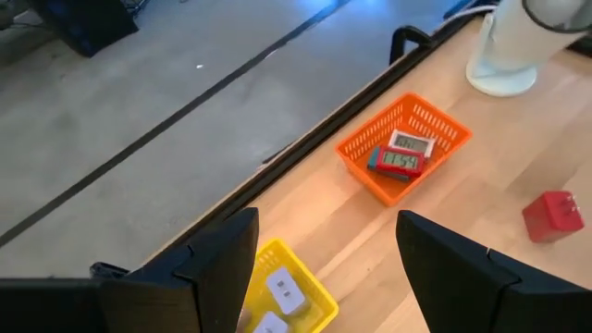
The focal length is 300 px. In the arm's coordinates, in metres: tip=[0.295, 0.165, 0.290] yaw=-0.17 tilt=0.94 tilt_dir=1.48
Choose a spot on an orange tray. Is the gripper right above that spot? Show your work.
Orange tray: at (410, 116)
Spot straight below the gripper: (337, 315)
Error right in the picture ≈ 0.134 m
Error up in the picture ≈ 0.284 m
Picture right, in the arm's axes = (cos(yaw), sin(yaw)) = (cos(-0.17), sin(-0.17)) = (0.986, -0.169)
Picture up, in the arm's axes = (-sin(yaw), cos(yaw)) = (0.169, 0.986)
Move = error right * picture right + error up * picture up = 0.134 * (0.986, -0.169) + 0.284 * (0.169, 0.986) = (0.180, 0.257) m
Goal = tip + move = (0.295, 0.165) + (0.180, 0.257) = (0.475, 0.422) m
Distance to move = sqrt(0.180^2 + 0.257^2) = 0.314 m
Lined up (within 0.02 m)? 0.314 >= 0.02, so no
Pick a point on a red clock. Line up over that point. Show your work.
Red clock: at (398, 161)
Spot straight below the gripper: (337, 315)
Error right in the picture ≈ 0.099 m
Error up in the picture ≈ 0.197 m
Picture right, in the arm's axes = (cos(yaw), sin(yaw)) = (cos(-0.17), sin(-0.17)) = (0.986, -0.169)
Picture up, in the arm's axes = (-sin(yaw), cos(yaw)) = (0.169, 0.986)
Move = error right * picture right + error up * picture up = 0.099 * (0.986, -0.169) + 0.197 * (0.169, 0.986) = (0.131, 0.178) m
Goal = tip + move = (0.295, 0.165) + (0.131, 0.178) = (0.426, 0.343) m
Distance to move = sqrt(0.131^2 + 0.178^2) = 0.221 m
Lined up before the move (within 0.02 m)? 0.221 >= 0.02, so no
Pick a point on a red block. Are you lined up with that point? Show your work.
Red block: at (551, 215)
Spot straight below the gripper: (337, 315)
Error right in the picture ≈ 0.246 m
Error up in the picture ≈ 0.094 m
Picture right, in the arm's axes = (cos(yaw), sin(yaw)) = (cos(-0.17), sin(-0.17)) = (0.986, -0.169)
Picture up, in the arm's axes = (-sin(yaw), cos(yaw)) = (0.169, 0.986)
Move = error right * picture right + error up * picture up = 0.246 * (0.986, -0.169) + 0.094 * (0.169, 0.986) = (0.258, 0.051) m
Goal = tip + move = (0.295, 0.165) + (0.258, 0.051) = (0.553, 0.216) m
Distance to move = sqrt(0.258^2 + 0.051^2) = 0.263 m
Lined up (within 0.02 m)? 0.263 >= 0.02, so no
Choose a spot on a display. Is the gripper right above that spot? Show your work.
Display: at (405, 141)
Spot straight below the gripper: (337, 315)
Error right in the picture ≈ 0.121 m
Error up in the picture ≈ 0.241 m
Picture right, in the arm's axes = (cos(yaw), sin(yaw)) = (cos(-0.17), sin(-0.17)) = (0.986, -0.169)
Picture up, in the arm's axes = (-sin(yaw), cos(yaw)) = (0.169, 0.986)
Move = error right * picture right + error up * picture up = 0.121 * (0.986, -0.169) + 0.241 * (0.169, 0.986) = (0.160, 0.217) m
Goal = tip + move = (0.295, 0.165) + (0.160, 0.217) = (0.455, 0.382) m
Distance to move = sqrt(0.160^2 + 0.217^2) = 0.270 m
Lined up (within 0.02 m)? 0.270 >= 0.02, so no
